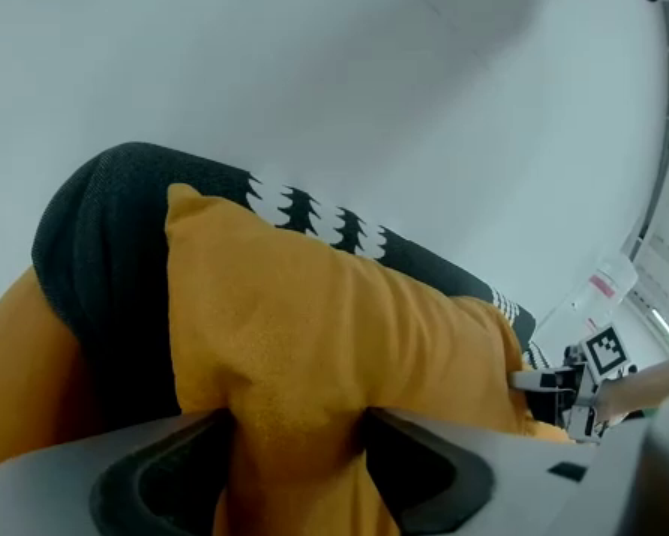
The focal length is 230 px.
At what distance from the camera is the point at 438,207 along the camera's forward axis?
33.9 cm

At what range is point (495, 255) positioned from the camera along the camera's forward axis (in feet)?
1.64

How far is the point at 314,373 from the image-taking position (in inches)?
3.38

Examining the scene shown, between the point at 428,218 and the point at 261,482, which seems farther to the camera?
the point at 428,218

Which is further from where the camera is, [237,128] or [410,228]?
[410,228]

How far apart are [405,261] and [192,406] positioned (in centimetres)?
30.1

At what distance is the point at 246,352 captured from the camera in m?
0.08

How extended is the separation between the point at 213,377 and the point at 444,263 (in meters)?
0.41

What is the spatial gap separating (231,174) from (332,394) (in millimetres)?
198

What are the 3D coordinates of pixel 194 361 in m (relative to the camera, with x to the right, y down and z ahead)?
(-0.057, 0.037, 0.076)

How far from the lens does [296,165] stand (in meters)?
0.23

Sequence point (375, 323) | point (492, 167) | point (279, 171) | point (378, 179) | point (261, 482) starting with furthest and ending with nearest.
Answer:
point (492, 167) > point (378, 179) > point (279, 171) > point (375, 323) > point (261, 482)

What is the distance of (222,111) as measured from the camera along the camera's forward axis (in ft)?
0.56

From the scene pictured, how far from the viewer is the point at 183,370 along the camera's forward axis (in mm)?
76

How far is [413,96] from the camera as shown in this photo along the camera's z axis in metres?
0.23

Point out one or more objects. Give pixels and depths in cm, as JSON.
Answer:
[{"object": "cushion", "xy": [315, 353], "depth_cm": 8.9}]

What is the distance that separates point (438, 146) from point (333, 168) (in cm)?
15.3

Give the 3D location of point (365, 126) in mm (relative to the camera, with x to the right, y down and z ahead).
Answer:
(36, -154, 234)
